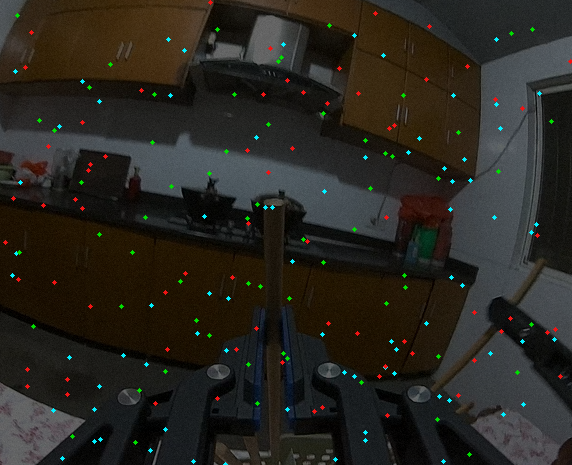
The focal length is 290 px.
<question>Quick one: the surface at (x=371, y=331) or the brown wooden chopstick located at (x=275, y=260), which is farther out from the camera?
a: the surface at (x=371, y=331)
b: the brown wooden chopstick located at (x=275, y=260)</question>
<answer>a: the surface at (x=371, y=331)</answer>
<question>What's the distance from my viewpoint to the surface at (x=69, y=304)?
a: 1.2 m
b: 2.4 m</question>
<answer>a: 1.2 m</answer>
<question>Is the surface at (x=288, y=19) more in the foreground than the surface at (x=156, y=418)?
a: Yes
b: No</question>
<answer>b: No</answer>
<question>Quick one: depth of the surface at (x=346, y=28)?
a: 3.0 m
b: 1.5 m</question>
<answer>b: 1.5 m</answer>
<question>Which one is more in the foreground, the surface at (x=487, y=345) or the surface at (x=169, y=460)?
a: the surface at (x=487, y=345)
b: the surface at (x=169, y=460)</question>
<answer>b: the surface at (x=169, y=460)</answer>
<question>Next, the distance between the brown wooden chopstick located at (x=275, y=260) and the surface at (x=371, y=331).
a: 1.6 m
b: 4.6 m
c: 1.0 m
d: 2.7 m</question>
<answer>a: 1.6 m</answer>
